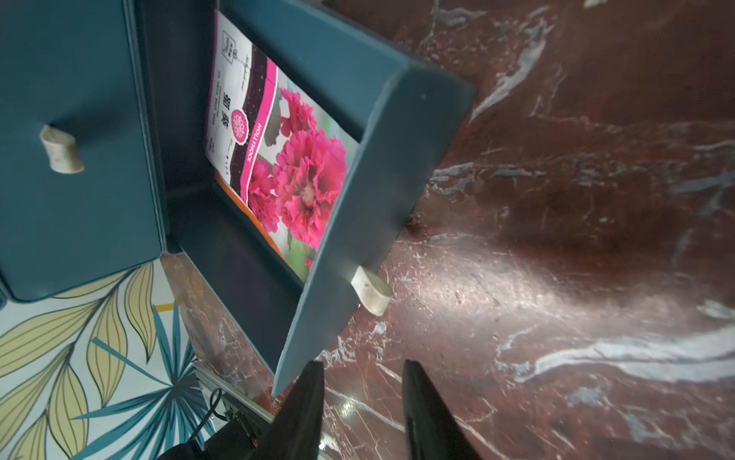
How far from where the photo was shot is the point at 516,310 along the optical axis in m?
0.12

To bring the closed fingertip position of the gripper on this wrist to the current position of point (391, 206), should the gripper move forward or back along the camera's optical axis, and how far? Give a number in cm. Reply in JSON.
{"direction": "forward", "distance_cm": 1.8}

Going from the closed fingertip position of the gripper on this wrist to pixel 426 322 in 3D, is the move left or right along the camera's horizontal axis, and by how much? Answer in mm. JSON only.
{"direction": "right", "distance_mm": 39}

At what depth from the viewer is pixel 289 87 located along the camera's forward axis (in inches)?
6.27

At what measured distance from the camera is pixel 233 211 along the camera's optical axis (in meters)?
0.26

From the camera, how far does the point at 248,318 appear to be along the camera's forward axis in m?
0.19

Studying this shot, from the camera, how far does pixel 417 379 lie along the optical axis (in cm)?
8.2

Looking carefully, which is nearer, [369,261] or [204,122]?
[369,261]

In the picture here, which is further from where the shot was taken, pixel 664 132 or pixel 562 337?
pixel 562 337

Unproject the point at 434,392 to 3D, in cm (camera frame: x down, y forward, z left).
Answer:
(4.6, 7.7, -2.2)

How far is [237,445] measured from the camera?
418 mm

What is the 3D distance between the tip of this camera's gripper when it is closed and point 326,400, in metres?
0.21

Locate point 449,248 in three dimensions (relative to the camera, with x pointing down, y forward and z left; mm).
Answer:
(11, 136, -47)

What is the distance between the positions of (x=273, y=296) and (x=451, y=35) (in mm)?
199

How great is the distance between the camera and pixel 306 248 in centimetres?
18.9

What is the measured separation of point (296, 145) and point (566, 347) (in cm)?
17.7

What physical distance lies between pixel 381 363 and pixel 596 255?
150 mm

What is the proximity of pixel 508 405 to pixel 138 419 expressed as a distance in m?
0.79

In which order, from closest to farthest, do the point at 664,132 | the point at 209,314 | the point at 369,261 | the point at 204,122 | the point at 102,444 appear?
the point at 664,132 → the point at 369,261 → the point at 204,122 → the point at 209,314 → the point at 102,444

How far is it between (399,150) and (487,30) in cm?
6.4

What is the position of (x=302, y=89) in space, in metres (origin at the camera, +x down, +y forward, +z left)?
(-0.081, 0.164, 0.037)

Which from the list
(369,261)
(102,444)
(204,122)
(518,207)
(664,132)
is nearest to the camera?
(664,132)

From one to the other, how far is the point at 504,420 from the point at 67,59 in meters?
0.27

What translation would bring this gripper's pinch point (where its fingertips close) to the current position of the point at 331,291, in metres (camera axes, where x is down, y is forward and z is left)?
(-0.022, 0.028, 0.015)

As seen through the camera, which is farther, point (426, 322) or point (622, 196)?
point (426, 322)

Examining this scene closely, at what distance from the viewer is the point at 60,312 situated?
0.51 meters

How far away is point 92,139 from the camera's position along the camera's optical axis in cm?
13.3
